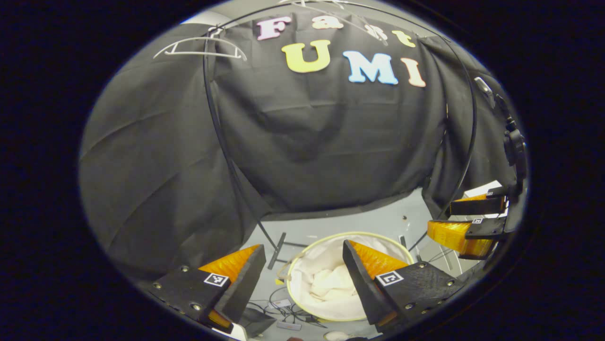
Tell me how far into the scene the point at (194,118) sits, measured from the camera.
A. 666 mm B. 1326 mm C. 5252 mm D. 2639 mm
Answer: A.
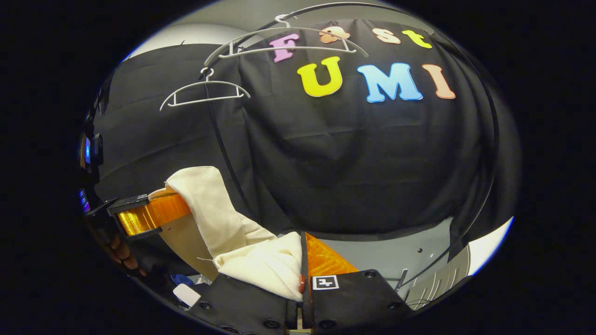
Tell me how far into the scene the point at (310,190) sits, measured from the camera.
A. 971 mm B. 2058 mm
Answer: A.
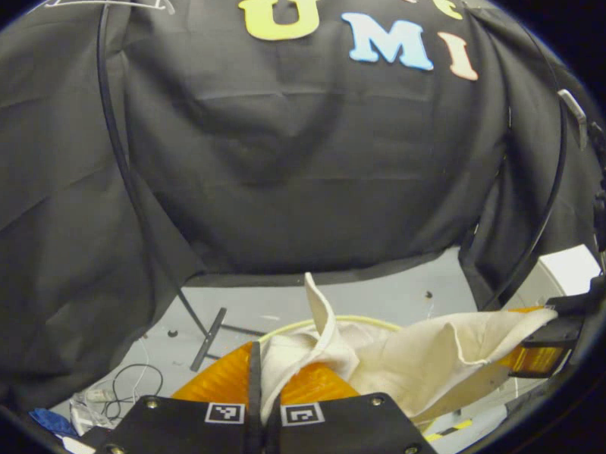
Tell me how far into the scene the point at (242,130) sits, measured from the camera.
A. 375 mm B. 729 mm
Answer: B.
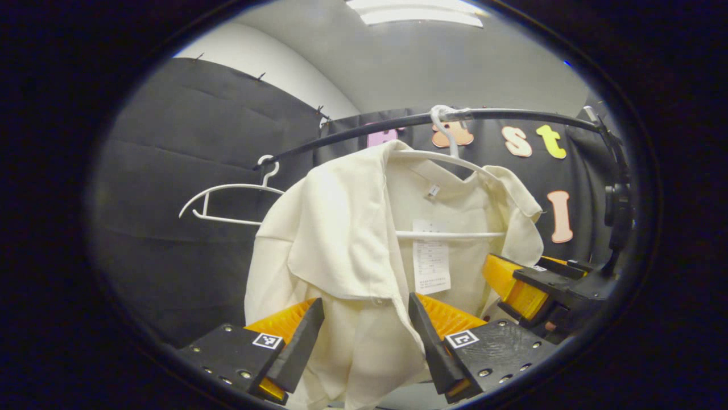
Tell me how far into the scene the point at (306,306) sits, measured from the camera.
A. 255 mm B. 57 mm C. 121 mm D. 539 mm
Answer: C.
